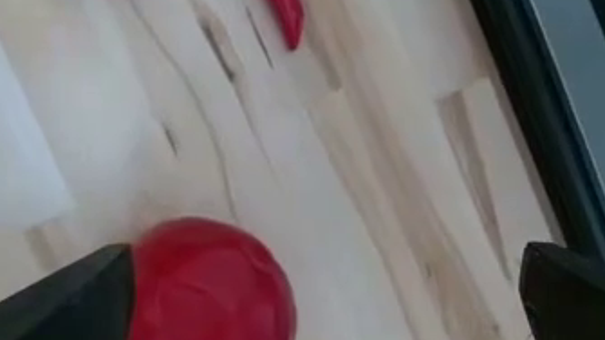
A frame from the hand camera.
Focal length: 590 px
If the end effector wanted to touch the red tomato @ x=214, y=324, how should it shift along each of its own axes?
29mm left; 53mm down; 59mm forward.
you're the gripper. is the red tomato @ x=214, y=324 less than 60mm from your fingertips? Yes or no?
No.
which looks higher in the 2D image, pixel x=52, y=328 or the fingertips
The fingertips.
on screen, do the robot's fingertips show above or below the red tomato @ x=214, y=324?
Above.
